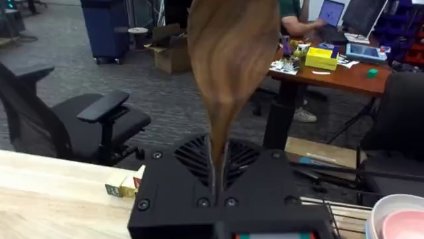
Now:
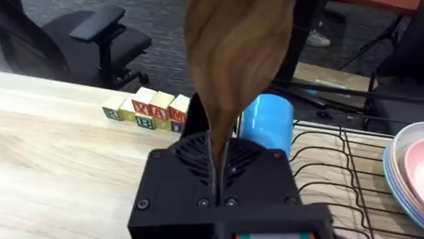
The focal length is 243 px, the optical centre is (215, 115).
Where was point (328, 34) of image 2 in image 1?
[313, 111]
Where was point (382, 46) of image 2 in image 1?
[364, 122]
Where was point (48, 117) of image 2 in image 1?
[52, 195]
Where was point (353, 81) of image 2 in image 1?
[342, 154]
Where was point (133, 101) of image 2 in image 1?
[134, 178]
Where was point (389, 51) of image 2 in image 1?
[370, 125]
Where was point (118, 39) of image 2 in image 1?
[120, 119]
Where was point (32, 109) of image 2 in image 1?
[38, 187]
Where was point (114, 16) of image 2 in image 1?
[119, 100]
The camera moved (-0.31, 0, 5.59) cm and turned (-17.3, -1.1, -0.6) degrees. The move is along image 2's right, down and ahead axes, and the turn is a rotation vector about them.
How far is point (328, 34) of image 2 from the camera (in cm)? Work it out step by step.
In image 1: (313, 111)
Lens distortion: small
With the camera's turn undone = (313, 111) rotated by (17.3, 1.1, 0.6) degrees = (324, 36)
Parallax in x = 324 − 328 = -4 px, too small to triangulate
Depth by eye ≈ 223.9 cm
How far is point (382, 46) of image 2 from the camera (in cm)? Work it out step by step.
In image 1: (364, 122)
Lens distortion: small
With the camera's turn undone = (364, 122) rotated by (17.3, 1.1, 0.6) degrees = (377, 48)
Parallax in x = 377 − 382 = -5 px, too small to triangulate
Depth by eye ≈ 212.5 cm
